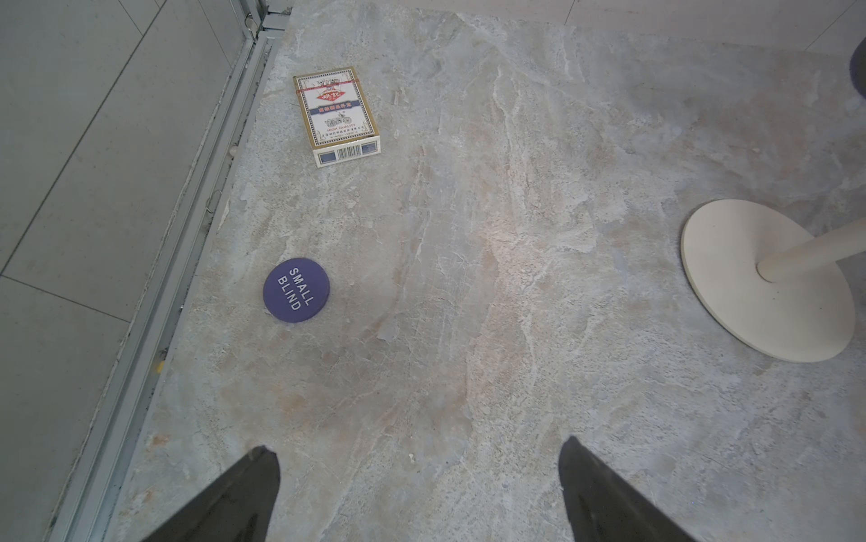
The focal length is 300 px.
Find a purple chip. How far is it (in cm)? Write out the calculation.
Position in the image: (295, 290)
Edge pixels: (263, 290), (329, 290)
Size in pixels = 329 - 263 = 66 px
True size: about 4.8 cm
Distance = focal length * true size / size in pixels = 300 * 4.8 / 66 = 21.8 cm
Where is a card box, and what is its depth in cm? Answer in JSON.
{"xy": [336, 114], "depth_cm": 26.8}
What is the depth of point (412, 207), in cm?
25.7
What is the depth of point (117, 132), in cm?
23.9
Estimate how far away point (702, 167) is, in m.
0.30
